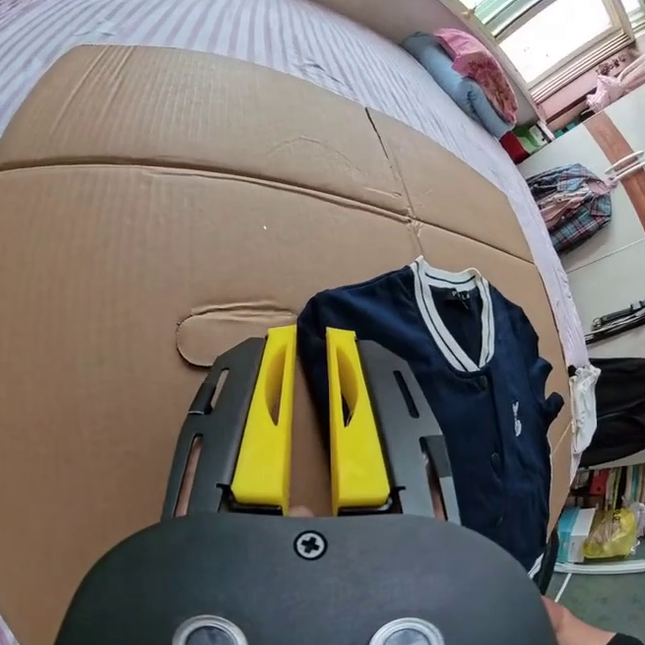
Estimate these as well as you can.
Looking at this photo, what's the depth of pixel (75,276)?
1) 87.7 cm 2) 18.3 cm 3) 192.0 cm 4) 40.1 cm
2)
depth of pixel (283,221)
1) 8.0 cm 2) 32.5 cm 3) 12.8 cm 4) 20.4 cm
2)
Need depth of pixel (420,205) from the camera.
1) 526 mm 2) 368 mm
1)
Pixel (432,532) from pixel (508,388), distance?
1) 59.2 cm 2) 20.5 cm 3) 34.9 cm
1)
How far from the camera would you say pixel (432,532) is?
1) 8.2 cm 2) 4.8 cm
2)
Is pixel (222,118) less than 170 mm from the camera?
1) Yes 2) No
2)
